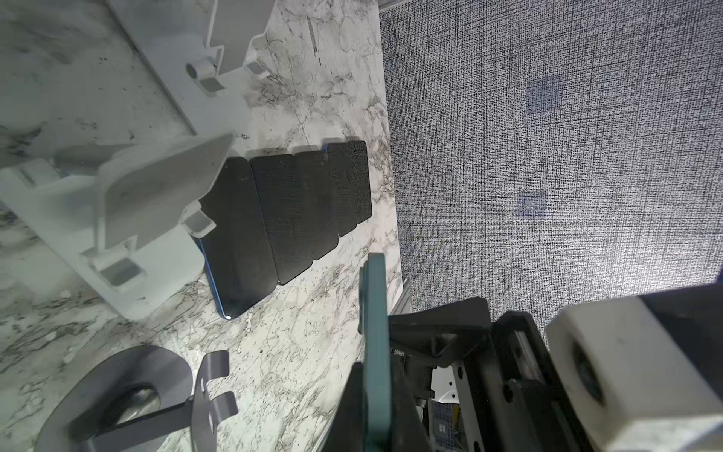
**The surface at column 117, row 376 and the surface at column 469, row 333: which is further from the camera?**
the surface at column 117, row 376

**distance camera the surface at column 292, row 87
Report lengths in cm.**
approx. 33.7 cm

**Is the surface at column 656, row 238 nearer to the point the photo was taken from than the surface at column 574, row 322?**
no

**Less than 33 cm between the lens and the surface at column 591, row 295?**
no

**Could you estimate how far the surface at column 545, row 226 is from the camera (cm)?**
approx. 63.5 cm

